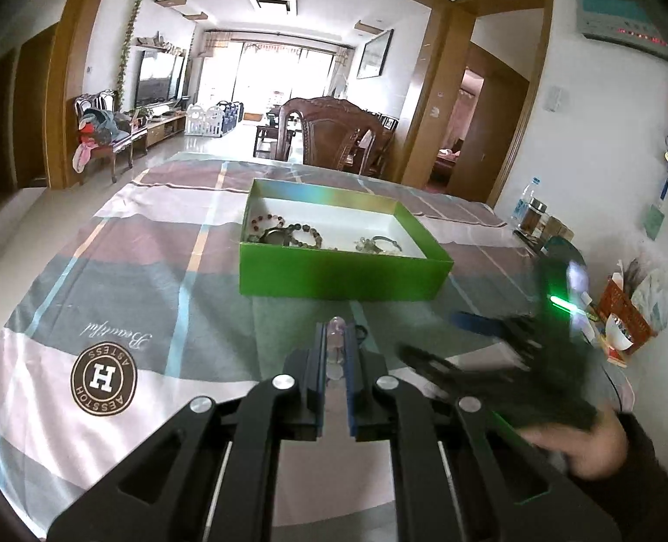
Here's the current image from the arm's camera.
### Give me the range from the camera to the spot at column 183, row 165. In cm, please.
The spot at column 183, row 165 sits about 57.7 centimetres away.

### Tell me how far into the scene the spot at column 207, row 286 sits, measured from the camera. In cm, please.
The spot at column 207, row 286 sits about 29.6 centimetres away.

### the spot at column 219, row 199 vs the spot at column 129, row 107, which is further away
the spot at column 129, row 107

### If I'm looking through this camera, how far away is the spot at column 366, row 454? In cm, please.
Approximately 18.7 centimetres.

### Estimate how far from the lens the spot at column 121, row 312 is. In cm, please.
Maybe 22.4 centimetres.

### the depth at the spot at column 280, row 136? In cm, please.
98.1 centimetres or so.

